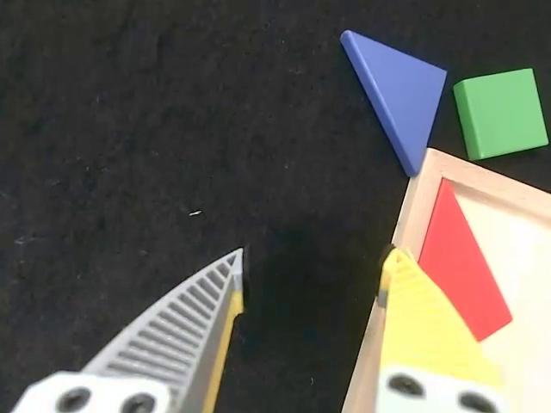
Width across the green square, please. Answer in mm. 36 millimeters
